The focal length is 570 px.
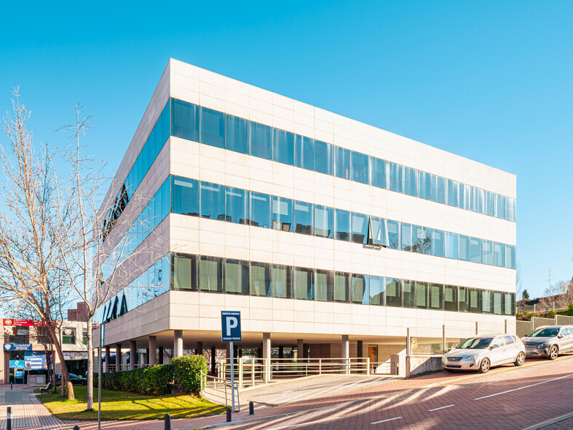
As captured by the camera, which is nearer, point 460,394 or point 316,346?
point 460,394

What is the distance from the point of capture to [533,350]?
95.3ft

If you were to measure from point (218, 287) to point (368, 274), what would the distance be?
1097 cm

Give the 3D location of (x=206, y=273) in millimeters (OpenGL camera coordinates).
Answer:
(-4013, -2949, -28807)

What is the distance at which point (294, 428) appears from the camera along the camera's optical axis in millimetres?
16391

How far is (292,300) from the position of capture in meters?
32.0

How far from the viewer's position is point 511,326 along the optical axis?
45.4m

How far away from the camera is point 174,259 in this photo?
27.9m

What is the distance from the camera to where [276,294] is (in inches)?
1235

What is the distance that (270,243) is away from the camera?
1234 inches

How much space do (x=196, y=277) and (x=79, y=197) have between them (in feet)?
23.0

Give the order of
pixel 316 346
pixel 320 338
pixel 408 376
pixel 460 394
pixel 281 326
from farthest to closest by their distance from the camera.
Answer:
pixel 316 346, pixel 320 338, pixel 281 326, pixel 408 376, pixel 460 394

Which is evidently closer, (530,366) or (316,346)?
(530,366)

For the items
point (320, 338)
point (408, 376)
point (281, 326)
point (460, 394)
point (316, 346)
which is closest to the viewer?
point (460, 394)

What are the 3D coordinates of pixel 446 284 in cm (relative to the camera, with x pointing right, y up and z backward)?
(1128, -488, -4061)

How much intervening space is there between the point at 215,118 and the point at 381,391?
52.1ft

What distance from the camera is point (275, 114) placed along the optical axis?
32.5 metres

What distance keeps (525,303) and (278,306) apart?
58.6 metres

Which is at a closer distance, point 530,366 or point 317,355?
point 530,366

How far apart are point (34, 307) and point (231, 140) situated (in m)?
12.7

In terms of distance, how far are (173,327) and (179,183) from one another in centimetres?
699

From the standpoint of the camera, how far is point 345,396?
22441 millimetres

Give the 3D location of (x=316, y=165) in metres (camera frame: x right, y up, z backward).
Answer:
(1.80, 2.93, -34.10)
